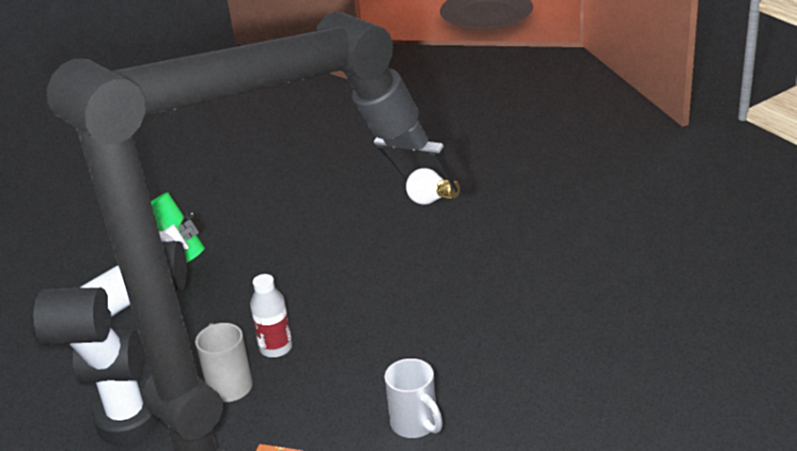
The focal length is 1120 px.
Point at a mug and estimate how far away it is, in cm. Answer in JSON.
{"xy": [226, 364], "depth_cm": 162.5}
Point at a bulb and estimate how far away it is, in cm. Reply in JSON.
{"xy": [429, 187], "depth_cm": 161.8}
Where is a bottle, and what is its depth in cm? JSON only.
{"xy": [270, 318], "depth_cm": 169.4}
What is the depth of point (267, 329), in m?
1.706
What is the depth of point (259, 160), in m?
2.225
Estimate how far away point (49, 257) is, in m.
2.008
